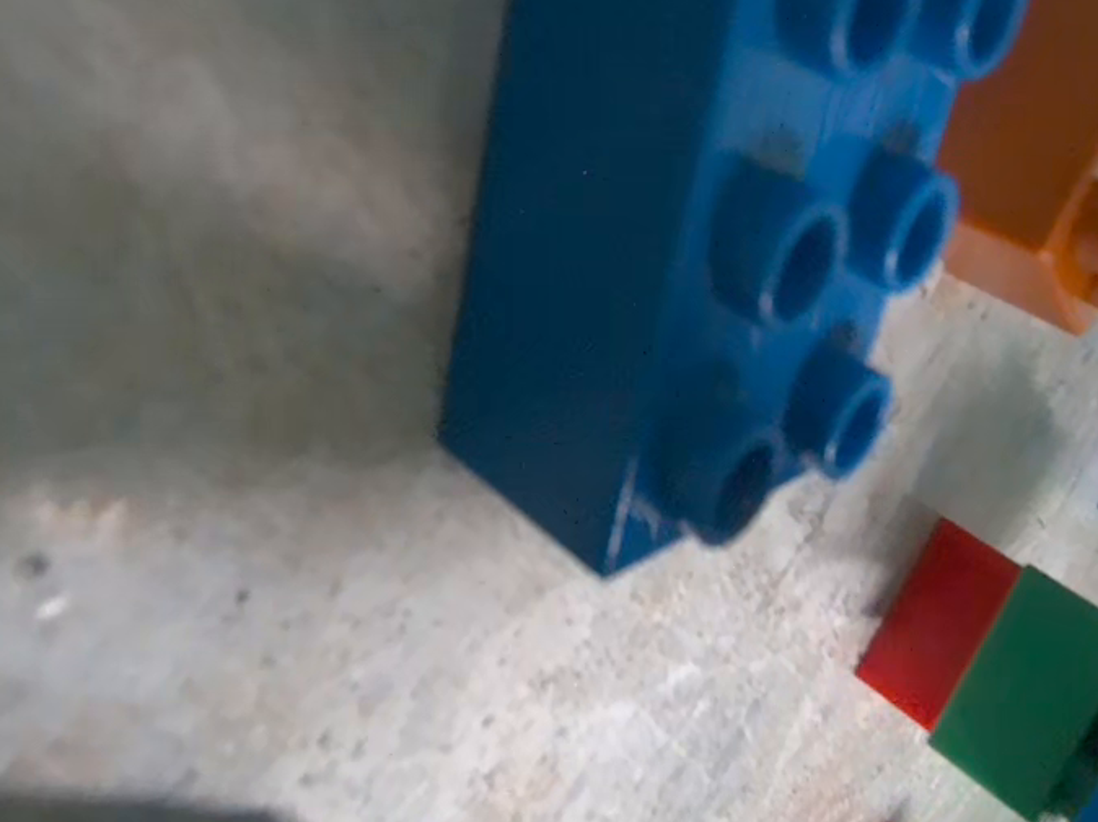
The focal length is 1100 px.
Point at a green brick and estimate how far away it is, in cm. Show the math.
Position in the image: (1046, 676)
Edges: (992, 795), (1097, 607)
Apparent size = √((1097 − 992)² + (795 − 607)²) = 215 px
Real size ≈ 3.3 cm
Depth = focal length × real size / apparent size = 1100 × 3.3 / 215 = 16.9 cm
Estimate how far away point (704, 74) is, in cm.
6.5
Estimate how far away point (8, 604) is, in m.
0.065
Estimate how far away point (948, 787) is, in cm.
31.8
